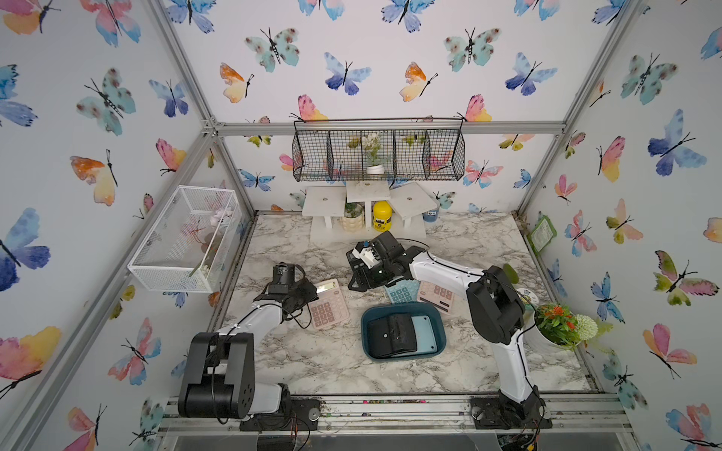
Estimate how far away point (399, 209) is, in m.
1.03
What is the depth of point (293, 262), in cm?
107.1
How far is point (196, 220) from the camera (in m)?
0.92
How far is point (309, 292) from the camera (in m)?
0.83
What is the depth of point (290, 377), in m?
0.81
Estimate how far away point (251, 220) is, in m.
1.27
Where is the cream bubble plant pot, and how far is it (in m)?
(353, 220), 1.098 m
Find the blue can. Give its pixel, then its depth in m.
(431, 216), 1.169 m
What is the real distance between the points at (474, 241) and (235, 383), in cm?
96.4
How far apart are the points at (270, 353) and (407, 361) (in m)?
0.41
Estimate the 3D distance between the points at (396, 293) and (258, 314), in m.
0.51
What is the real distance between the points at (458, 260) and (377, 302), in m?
0.36
